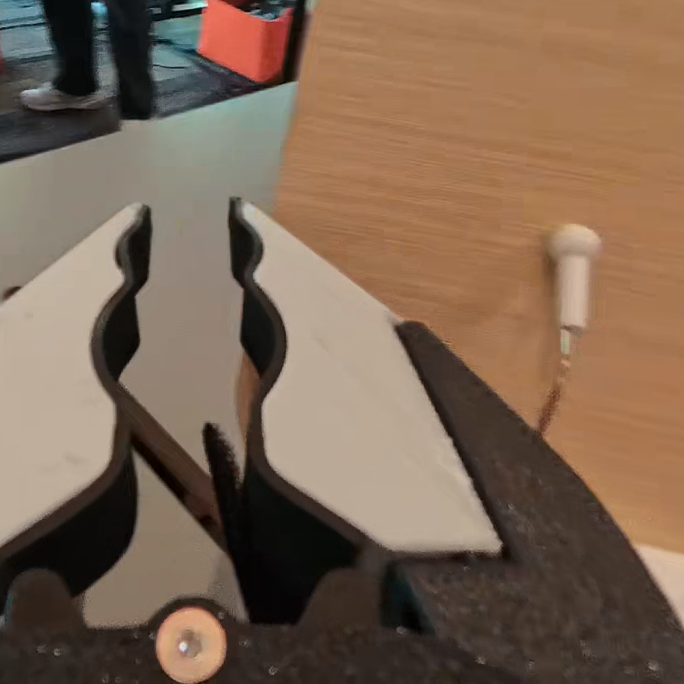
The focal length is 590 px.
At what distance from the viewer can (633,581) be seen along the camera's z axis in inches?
2.88

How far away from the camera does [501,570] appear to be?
71 millimetres

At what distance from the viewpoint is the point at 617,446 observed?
183 millimetres

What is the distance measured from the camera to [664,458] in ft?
0.61

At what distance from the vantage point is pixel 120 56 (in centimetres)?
151.9

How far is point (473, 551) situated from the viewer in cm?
7.2

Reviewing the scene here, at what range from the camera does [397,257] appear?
15.9 centimetres

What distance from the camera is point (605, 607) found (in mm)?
70

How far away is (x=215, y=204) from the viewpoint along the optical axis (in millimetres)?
482
